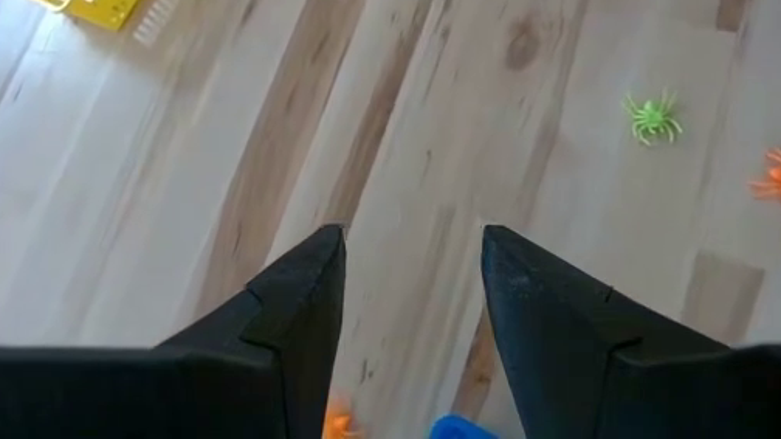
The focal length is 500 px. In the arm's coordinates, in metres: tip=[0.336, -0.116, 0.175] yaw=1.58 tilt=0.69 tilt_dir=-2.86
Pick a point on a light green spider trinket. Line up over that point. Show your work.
Light green spider trinket: pixel (654, 123)
Going straight down, the gripper lands at: (465, 295)
Gap right in the picture ~ 0.110 m
Gap up in the picture ~ 0.091 m
Picture right, in the arm's axes = (cos(yaw), sin(yaw)) = (cos(1.58), sin(1.58)) = (-0.009, 1.000)
Picture up, in the arm's axes = (-sin(yaw), cos(yaw)) = (-1.000, -0.009)
Move = gap right * picture right + gap up * picture up = 0.110 * (-0.009, 1.000) + 0.091 * (-1.000, -0.009) = (-0.092, 0.109) m
Goal = tip + move = (0.336, -0.116) + (-0.092, 0.109) = (0.244, -0.007) m
Distance to move = sqrt((-0.092)**2 + 0.109**2) = 0.143 m
Lined up to begin with (within 0.02 m)? 0.143 >= 0.02, so no
